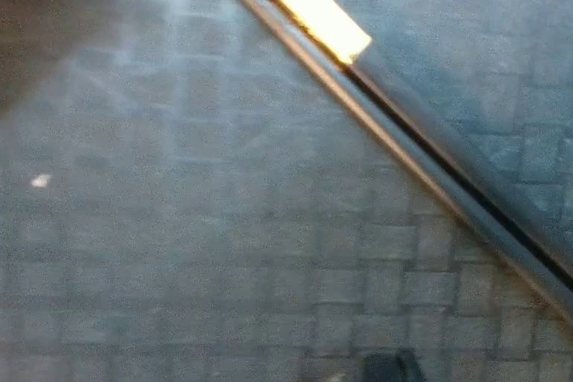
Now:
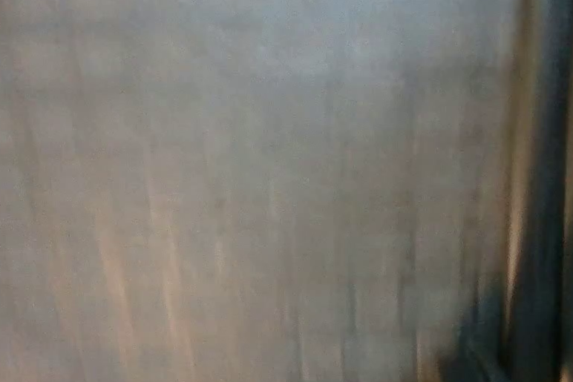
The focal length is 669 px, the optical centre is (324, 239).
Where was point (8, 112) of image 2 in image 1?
[108, 112]
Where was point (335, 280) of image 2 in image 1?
[351, 269]
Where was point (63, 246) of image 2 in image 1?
[130, 228]
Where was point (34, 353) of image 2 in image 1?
[80, 325]
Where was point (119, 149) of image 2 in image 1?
[196, 151]
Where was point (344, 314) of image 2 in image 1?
[354, 297]
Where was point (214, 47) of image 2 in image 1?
[285, 81]
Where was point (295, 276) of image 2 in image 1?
[321, 264]
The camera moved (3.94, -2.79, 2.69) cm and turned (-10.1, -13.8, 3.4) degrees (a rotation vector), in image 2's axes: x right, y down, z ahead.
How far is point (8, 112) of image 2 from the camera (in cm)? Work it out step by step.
Match in image 1: (108, 112)
Lens distortion: small
Without the rotation = (108, 112) rotated by (10.1, 13.8, -3.4) degrees = (260, 2)
Parallax in x = 260 − 8 = 252 px
Pixels from centre = 260 − 324 = -64 px
Depth = (focal length × move right − pixels from centre × move ahead) ÷ parallax = (669 × 3.94 − (-64) × 2.69) ÷ 252 = (2635.86 − (-172.16)) ÷ 252 = 2808.02 ÷ 252 = 11.1 cm
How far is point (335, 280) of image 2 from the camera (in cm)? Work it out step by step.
Match in image 1: (351, 269)
Lens distortion: small
Without the rotation = (351, 269) rotated by (10.1, 13.8, -3.4) degrees = (517, 142)
Parallax in x = 517 − 335 = 182 px
Pixels from centre = 517 − 324 = 193 px
Depth = (focal length × move right − pixels from centre × move ahead) ÷ parallax = (669 × 3.94 − 193 × 2.69) ÷ 182 = (2635.86 − 519.17) ÷ 182 = 2116.69 ÷ 182 = 11.6 cm
